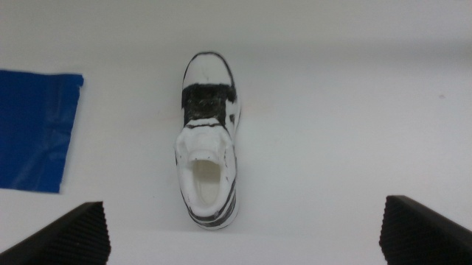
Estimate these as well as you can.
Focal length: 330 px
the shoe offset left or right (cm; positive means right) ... -2.7
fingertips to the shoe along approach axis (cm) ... 13.9
